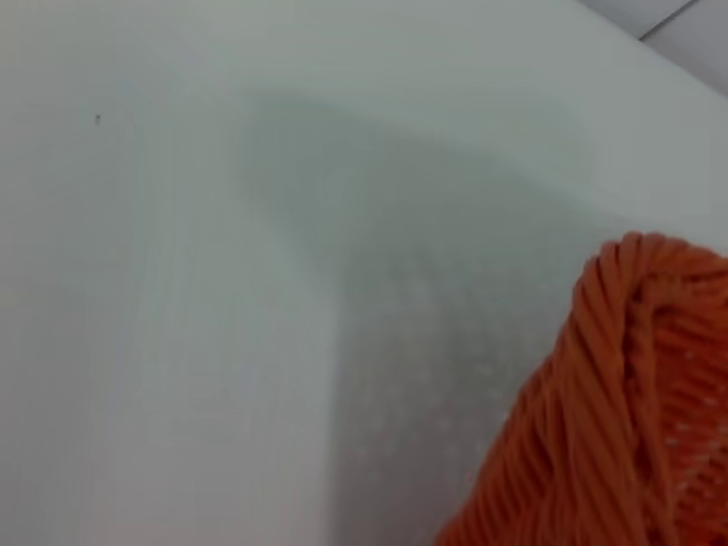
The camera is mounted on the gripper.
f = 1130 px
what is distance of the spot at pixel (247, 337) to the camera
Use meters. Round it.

That's 0.26 m.

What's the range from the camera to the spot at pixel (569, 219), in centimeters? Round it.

Its depth is about 36 cm.

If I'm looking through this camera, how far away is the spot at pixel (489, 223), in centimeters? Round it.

It's 34 cm away.

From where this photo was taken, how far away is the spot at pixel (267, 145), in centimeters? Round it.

Its depth is about 29 cm.

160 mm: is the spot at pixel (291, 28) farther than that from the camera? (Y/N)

Y.

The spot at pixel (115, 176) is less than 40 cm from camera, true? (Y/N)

Y.

